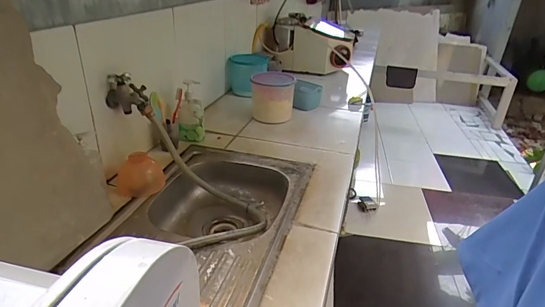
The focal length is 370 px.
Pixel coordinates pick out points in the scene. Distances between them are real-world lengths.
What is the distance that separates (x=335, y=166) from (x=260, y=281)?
49.9 centimetres

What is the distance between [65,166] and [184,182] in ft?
1.215

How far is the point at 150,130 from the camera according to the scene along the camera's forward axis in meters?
1.095

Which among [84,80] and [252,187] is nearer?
[84,80]

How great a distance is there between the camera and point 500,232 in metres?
0.343

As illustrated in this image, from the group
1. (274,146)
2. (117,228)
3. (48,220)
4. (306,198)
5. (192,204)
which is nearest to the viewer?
(48,220)

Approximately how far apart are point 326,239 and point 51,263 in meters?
0.543

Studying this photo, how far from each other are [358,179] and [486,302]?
89.06 inches

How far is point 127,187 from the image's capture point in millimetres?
942

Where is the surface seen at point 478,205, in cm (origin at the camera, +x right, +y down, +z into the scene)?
(134.9, 33.7, 240.2)

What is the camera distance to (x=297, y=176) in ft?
3.378

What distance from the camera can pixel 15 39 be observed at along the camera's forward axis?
2.093 feet

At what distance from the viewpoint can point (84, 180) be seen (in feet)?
2.569

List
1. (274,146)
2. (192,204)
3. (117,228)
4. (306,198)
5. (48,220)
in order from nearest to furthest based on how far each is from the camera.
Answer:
(48,220), (117,228), (306,198), (192,204), (274,146)

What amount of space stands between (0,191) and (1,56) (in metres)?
0.223

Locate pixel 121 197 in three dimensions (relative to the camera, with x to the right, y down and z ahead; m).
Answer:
(-0.388, 0.114, 0.946)

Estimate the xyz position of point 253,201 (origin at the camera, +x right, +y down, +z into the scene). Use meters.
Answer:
(-0.058, 0.145, 1.110)

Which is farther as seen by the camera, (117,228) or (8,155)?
(117,228)

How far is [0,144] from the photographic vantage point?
0.610 meters

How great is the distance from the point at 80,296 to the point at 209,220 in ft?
2.723

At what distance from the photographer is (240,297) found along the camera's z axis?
0.659 meters

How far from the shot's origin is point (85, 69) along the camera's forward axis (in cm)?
85.7

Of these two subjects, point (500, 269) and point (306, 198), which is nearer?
point (500, 269)
